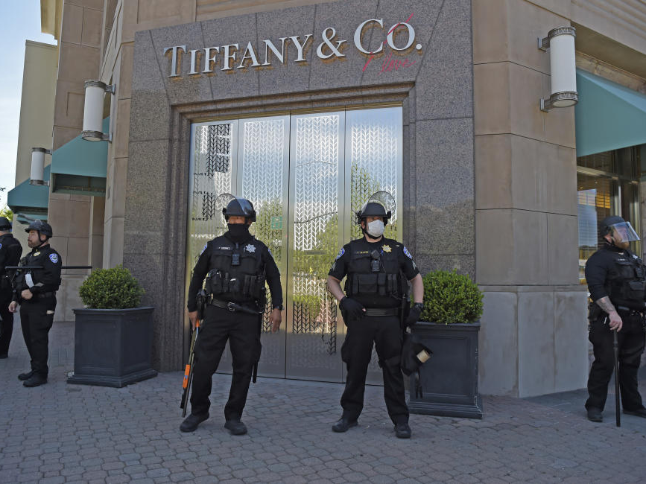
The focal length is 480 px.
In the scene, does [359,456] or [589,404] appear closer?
[359,456]

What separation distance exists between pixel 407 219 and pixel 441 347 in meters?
1.89

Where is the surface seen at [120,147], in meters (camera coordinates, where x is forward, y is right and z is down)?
(7.68, -3.24, -1.52)

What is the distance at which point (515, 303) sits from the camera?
587 cm

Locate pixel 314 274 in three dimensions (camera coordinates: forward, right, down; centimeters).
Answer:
(675, -12, 46)

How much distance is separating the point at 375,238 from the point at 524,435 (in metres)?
2.33

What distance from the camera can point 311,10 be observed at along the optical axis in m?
6.81

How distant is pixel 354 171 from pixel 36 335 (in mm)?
4702

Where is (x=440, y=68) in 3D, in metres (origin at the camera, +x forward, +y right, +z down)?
(6.27, 1.54, -2.28)

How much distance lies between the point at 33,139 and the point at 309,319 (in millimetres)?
21078

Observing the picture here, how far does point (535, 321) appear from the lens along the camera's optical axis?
6001 millimetres

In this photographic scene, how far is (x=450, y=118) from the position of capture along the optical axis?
6196 mm

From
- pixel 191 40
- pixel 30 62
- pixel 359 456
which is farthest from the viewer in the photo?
pixel 30 62

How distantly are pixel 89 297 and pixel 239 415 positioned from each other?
3.01 meters

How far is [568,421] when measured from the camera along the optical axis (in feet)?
16.2

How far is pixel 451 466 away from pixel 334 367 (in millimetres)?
2953

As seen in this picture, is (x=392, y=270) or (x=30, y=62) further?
(x=30, y=62)

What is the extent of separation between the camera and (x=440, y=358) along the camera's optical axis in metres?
5.12

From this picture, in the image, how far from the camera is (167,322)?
23.1 feet

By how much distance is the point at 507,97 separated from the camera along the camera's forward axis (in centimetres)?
609

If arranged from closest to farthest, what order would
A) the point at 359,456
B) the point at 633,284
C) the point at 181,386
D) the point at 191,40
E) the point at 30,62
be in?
the point at 359,456 < the point at 633,284 < the point at 181,386 < the point at 191,40 < the point at 30,62

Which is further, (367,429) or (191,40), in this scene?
(191,40)

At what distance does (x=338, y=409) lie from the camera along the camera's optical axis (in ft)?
17.3
